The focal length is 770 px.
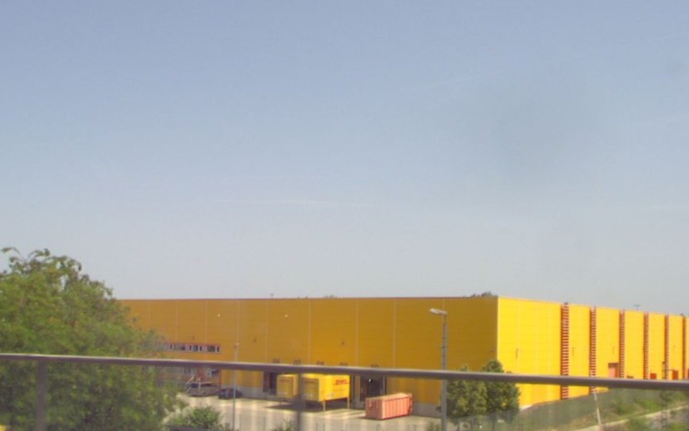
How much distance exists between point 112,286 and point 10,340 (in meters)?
7.79

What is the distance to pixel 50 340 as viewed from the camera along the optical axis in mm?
28657

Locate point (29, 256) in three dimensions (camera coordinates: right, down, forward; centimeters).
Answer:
(-1589, 188, 3717)

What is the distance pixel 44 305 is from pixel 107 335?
354cm

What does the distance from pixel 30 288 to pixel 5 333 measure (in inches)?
175

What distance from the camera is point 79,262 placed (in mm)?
37903

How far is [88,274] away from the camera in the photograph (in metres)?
36.5

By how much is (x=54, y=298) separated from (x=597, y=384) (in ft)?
94.7

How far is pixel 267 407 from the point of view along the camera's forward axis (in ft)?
18.6

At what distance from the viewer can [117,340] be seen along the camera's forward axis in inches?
1313

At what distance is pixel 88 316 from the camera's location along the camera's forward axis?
33.1 meters

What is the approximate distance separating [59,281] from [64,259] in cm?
494

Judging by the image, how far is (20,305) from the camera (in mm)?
28554

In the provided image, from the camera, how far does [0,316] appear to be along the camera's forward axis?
28.4 meters

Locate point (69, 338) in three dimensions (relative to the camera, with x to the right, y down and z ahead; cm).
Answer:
(-1087, 462, 2916)

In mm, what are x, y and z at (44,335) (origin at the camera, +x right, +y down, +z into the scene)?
(-12074, 4612, 29534)

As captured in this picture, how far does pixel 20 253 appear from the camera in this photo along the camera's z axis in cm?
3690

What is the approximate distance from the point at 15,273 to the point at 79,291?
3.86 meters
